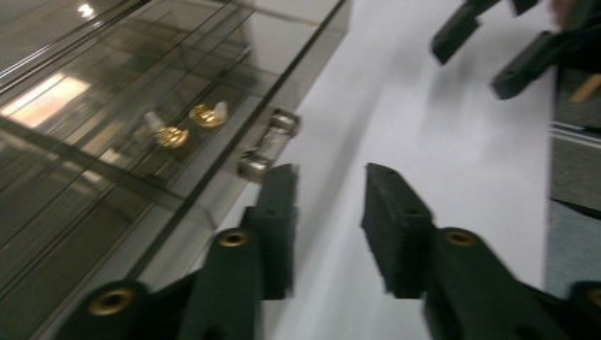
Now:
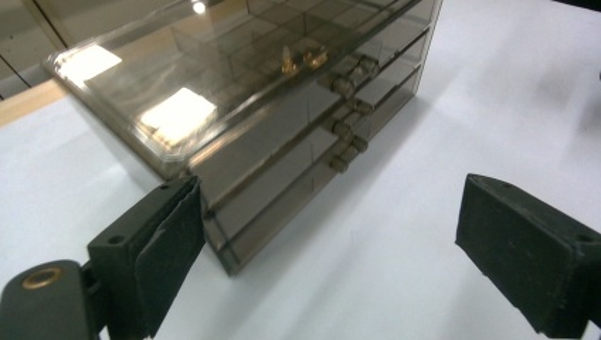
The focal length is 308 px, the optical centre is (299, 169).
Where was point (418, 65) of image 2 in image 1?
[247, 50]
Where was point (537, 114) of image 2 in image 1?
[385, 83]
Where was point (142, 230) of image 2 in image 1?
on the gripper
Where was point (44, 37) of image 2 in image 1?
out of view
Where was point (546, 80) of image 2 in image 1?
[393, 47]
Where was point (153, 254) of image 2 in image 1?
on the gripper
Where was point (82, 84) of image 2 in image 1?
out of view
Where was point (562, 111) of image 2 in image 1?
[407, 77]
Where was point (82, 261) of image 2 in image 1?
out of view
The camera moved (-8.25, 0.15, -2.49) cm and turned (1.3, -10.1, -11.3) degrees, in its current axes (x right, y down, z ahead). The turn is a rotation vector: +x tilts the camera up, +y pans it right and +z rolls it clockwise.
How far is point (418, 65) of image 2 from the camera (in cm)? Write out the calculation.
Same point in image 1: (247, 50)
Lens distortion: small
Without the rotation = (247, 50) rotated by (-1.3, 10.1, 11.3) degrees = (325, 56)
Shift in x = 325 - 418 = -93 px
Pixels from centre = 325 - 299 = 26 px
Depth = (focal length * move right - pixels from centre * move ahead) / shift = (308 * (-8.25) - 26 * (-2.49)) / (-93) = (-2541 - (-64.74)) / (-93) = -2476.26 / (-93) = 26.6 cm
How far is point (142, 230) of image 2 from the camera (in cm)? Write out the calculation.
Same point in image 1: it moves with the camera, so can't triangulate
Depth by eye: about 6.6 cm
